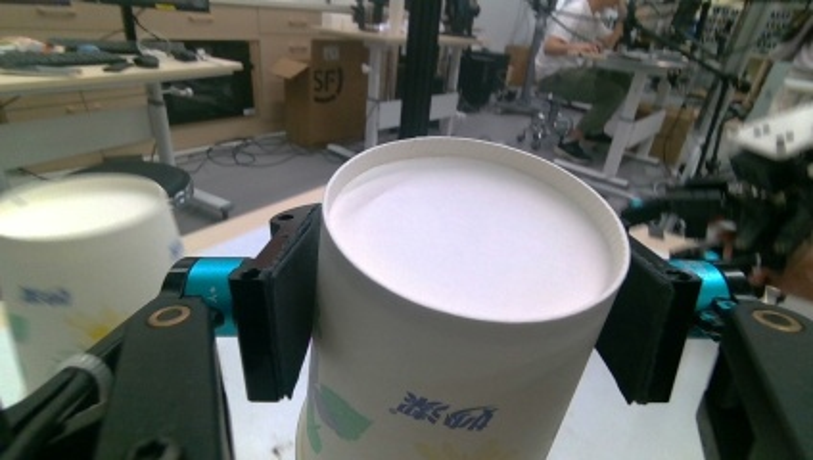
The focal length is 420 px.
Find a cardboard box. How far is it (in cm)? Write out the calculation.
Pixel: (326, 81)
Edge pixels: (319, 39), (319, 146)
Apparent size = 146 − 39 = 107 px
Physical size ≈ 63.7 cm
Depth = focal length × physical size ÷ apparent size = 420 × 63.7 ÷ 107 = 250.0 cm
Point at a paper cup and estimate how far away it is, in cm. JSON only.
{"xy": [422, 326], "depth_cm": 6.7}
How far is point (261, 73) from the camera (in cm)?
270.2
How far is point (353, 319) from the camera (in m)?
0.074
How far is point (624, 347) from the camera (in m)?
0.086
